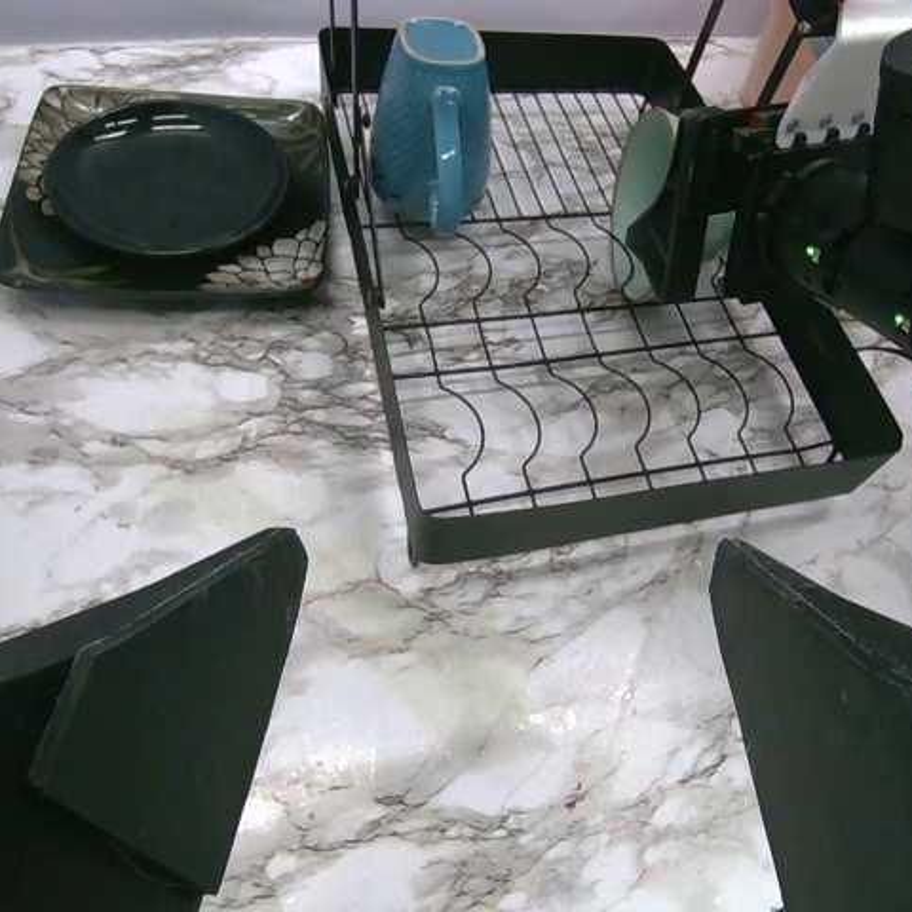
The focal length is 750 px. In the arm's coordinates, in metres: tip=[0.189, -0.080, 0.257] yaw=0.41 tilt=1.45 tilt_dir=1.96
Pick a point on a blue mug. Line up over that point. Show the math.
Blue mug: at (432, 105)
Going straight down, the gripper lands at: (423, 780)
Gap right in the picture ≈ -0.025 m
Gap up in the picture ≈ 0.351 m
Picture right, in the arm's axes = (cos(yaw), sin(yaw)) = (cos(0.41), sin(0.41)) = (0.917, 0.399)
Picture up, in the arm's axes = (-sin(yaw), cos(yaw)) = (-0.399, 0.917)
Move = gap right · picture right + gap up · picture up = -0.025 · (0.917, 0.399) + 0.351 · (-0.399, 0.917) = (-0.163, 0.312) m
Goal = tip + move = (0.189, -0.080) + (-0.163, 0.312) = (0.026, 0.232) m
Distance to move = √((-0.163)² + 0.312²) = 0.352 m
Lined up to begin with (within 0.02 m)? 0.352 ≥ 0.02, so no
